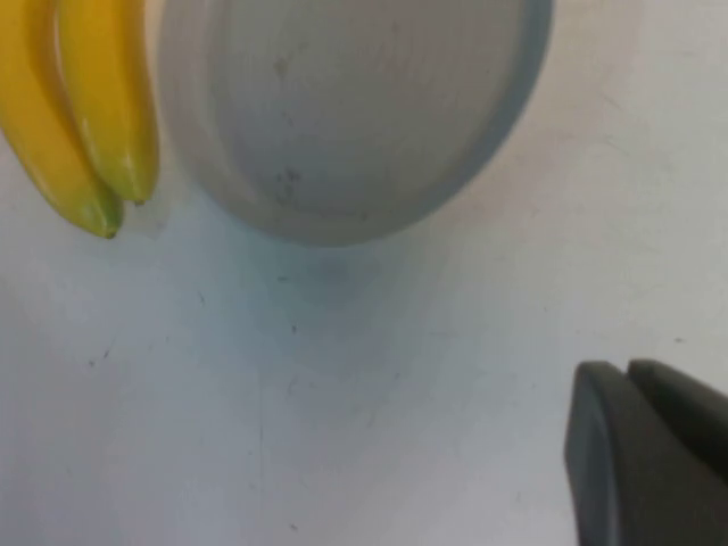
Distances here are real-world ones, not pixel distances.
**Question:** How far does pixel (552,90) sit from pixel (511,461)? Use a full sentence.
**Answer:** The distance separating pixel (511,461) and pixel (552,90) is roughly 150 mm.

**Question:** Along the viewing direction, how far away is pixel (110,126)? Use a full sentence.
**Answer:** In camera coordinates, pixel (110,126) has a depth of 311 mm.

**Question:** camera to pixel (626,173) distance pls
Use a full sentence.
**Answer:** Seen from the camera, pixel (626,173) lies at a depth of 264 mm.

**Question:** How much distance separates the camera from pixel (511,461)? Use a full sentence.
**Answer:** The camera is separated from pixel (511,461) by 281 mm.

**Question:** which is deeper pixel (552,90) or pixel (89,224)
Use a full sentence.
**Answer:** For pixel (552,90) versus pixel (89,224), the deeper object is pixel (89,224).

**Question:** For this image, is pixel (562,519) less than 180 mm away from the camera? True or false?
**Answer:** false

